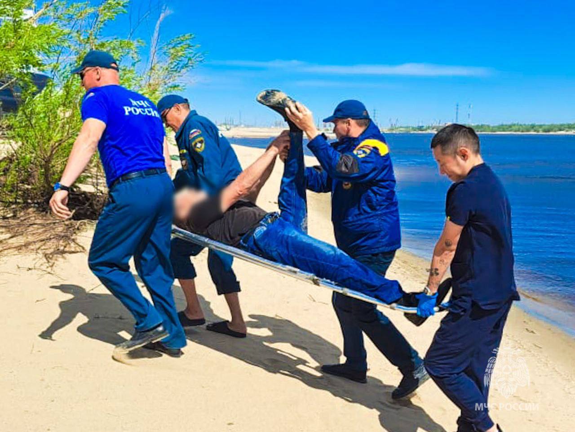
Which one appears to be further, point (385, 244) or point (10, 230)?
point (10, 230)

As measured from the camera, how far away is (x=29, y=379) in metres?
3.95

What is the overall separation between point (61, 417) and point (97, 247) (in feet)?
3.74

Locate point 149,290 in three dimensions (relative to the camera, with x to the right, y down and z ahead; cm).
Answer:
(-104, 56, 456)

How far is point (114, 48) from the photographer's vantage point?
28.8 ft

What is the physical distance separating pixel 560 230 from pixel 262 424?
15461 mm

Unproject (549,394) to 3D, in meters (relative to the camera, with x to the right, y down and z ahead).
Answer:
(2.34, 1.59, 5.40)

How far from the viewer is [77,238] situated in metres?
7.89

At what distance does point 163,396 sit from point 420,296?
5.84ft

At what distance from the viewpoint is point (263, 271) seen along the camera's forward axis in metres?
8.36

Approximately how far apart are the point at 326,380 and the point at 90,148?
251cm

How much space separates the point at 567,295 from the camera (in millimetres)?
10023

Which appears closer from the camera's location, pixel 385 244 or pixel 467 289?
pixel 467 289

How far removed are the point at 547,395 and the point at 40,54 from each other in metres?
7.06

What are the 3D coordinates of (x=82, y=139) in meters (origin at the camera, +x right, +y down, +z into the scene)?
(-1.34, -0.50, 3.94)

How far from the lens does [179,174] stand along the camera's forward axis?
5109mm

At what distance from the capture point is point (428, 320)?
720cm

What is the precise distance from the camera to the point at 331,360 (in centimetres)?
546

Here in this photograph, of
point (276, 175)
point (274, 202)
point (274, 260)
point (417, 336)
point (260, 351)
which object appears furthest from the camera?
point (276, 175)

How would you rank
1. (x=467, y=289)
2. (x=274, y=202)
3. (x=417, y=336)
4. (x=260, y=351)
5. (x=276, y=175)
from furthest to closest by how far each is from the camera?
(x=276, y=175) > (x=274, y=202) > (x=417, y=336) > (x=260, y=351) > (x=467, y=289)

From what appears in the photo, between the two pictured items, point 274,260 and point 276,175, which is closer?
point 274,260

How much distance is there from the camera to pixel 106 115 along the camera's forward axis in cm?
403

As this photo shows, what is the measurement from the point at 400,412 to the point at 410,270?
643 cm
